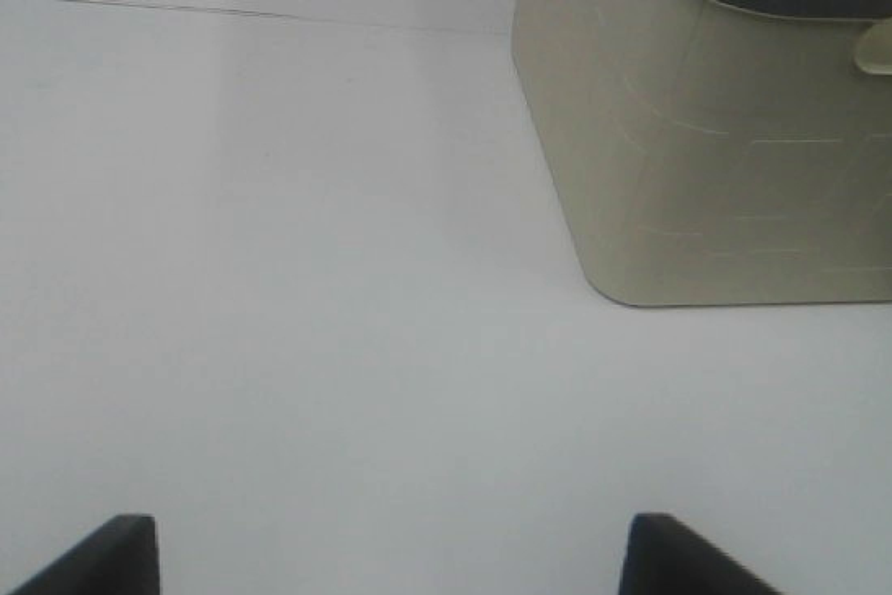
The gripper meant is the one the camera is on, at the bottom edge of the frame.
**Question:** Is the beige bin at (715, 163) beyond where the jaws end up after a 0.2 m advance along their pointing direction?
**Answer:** Yes

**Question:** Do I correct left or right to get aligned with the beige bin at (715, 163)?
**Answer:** right

